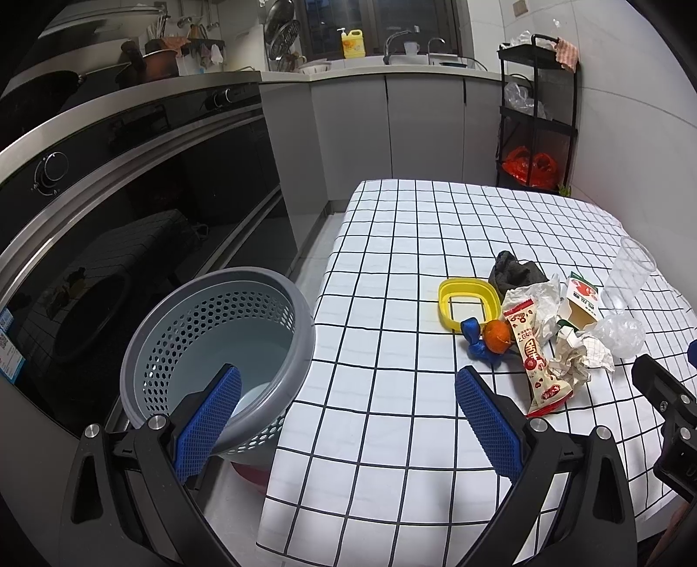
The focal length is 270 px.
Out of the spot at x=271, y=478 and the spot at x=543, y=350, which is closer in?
The spot at x=271, y=478.
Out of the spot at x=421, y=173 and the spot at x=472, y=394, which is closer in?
The spot at x=472, y=394.
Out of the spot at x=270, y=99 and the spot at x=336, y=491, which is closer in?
The spot at x=336, y=491.
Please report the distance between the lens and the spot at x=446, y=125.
About 100.8 cm.
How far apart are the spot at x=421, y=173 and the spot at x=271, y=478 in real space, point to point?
About 134.1 cm.
